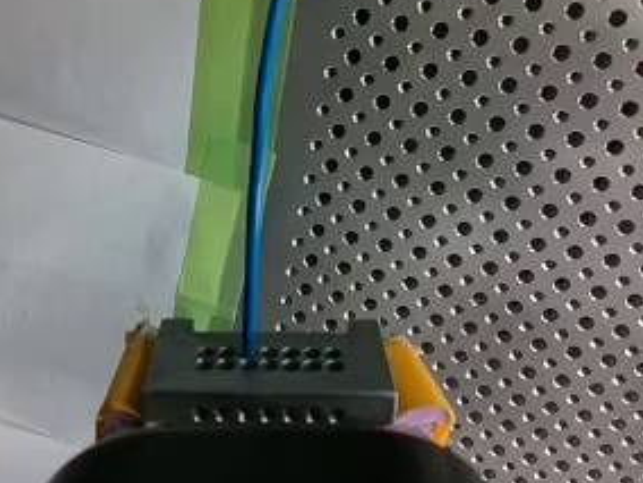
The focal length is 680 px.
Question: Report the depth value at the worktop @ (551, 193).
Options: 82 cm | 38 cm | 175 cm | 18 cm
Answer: 38 cm

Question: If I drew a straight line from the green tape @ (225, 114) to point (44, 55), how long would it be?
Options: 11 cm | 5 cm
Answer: 11 cm

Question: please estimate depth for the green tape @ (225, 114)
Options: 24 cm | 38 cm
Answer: 38 cm

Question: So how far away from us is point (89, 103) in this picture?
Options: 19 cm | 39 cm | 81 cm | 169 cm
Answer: 39 cm

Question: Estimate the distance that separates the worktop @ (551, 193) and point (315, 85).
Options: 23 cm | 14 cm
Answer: 14 cm

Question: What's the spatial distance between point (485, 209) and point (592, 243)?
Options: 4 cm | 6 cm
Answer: 6 cm

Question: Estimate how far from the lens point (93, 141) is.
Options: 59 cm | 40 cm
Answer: 40 cm

